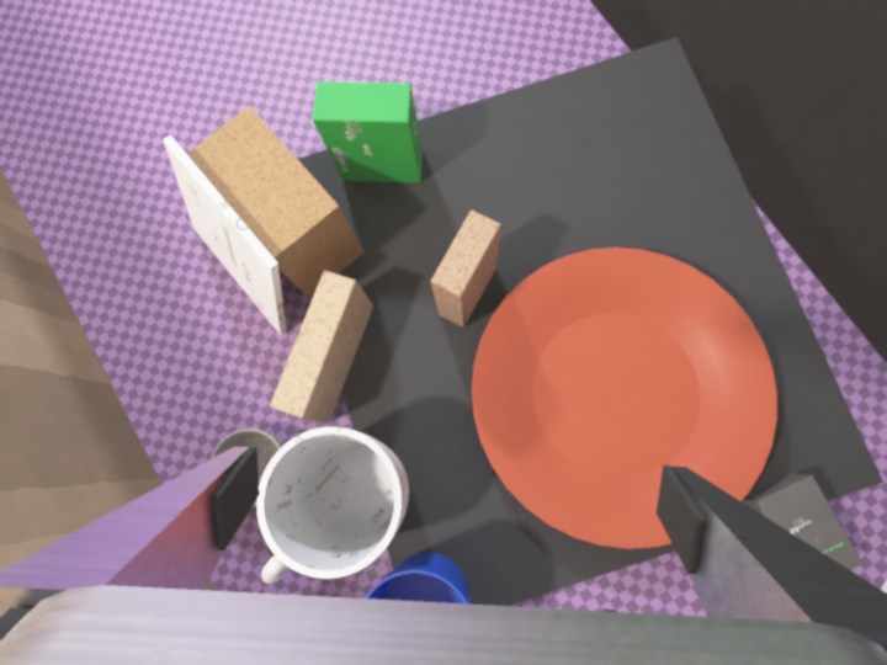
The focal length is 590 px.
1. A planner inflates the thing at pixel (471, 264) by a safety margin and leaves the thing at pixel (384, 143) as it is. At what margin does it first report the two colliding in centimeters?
8.1 centimeters
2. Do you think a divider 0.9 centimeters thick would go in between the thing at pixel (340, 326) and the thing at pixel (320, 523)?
yes
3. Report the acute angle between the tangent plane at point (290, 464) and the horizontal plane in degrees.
88°
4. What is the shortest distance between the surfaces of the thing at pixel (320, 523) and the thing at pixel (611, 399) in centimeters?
6.1 centimeters
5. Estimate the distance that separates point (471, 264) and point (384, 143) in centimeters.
13.1 centimeters
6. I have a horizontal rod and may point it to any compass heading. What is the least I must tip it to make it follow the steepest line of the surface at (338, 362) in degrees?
90°
